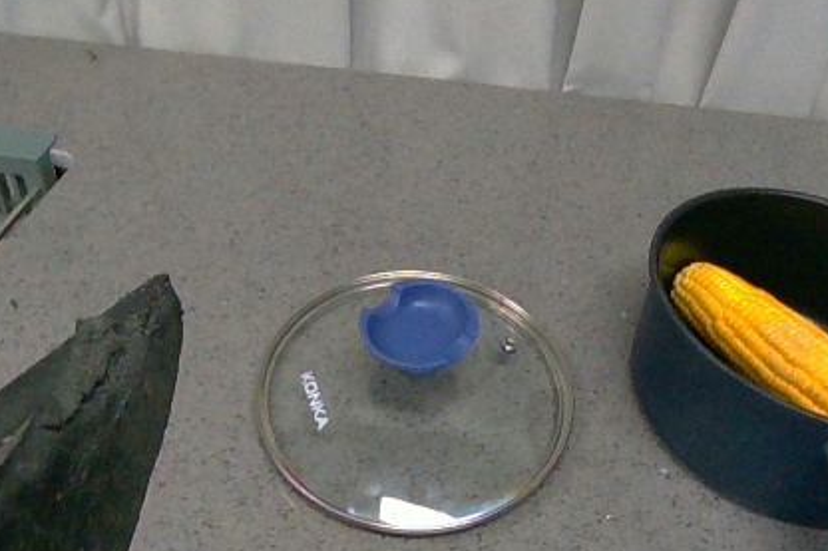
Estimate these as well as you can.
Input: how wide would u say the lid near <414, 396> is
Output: 16.6 cm.
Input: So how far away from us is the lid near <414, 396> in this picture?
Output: 42.7 cm.
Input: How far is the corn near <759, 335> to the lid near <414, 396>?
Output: 18.0 cm.
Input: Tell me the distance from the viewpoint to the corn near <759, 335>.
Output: 39.5 cm.
